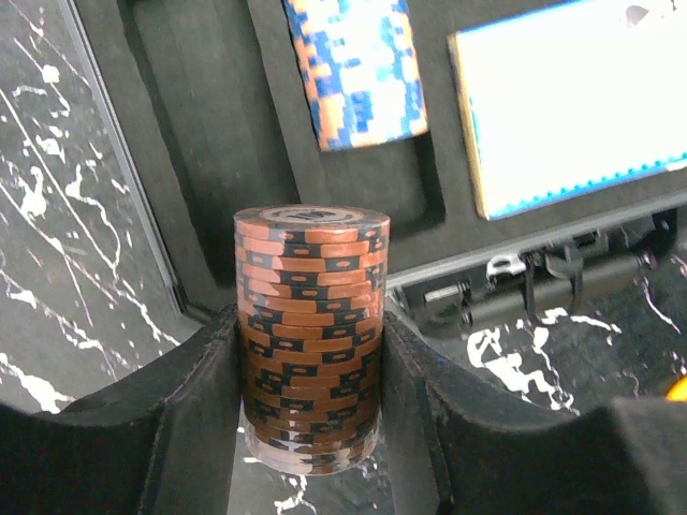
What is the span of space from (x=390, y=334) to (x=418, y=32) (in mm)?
103

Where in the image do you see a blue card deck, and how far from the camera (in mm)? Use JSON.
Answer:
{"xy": [592, 102], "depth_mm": 166}

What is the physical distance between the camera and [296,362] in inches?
4.38

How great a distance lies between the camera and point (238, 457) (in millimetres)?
255

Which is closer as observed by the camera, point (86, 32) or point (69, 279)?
point (86, 32)

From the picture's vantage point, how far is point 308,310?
108 mm

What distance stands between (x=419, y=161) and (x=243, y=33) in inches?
3.23

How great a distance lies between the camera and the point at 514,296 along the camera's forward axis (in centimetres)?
23.0

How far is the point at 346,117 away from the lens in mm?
149

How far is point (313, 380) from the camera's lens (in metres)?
0.113

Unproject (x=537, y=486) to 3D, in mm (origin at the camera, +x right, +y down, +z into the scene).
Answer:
(20, 24, 49)

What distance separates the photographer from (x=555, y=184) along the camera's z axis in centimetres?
17.3

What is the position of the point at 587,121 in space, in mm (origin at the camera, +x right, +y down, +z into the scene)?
(86, -48, 168)

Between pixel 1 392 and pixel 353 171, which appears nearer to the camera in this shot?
pixel 353 171

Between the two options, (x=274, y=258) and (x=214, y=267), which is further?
(x=214, y=267)

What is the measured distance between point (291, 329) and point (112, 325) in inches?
6.02

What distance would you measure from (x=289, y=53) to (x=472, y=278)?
11.1 centimetres

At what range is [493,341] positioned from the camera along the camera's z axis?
0.261 m
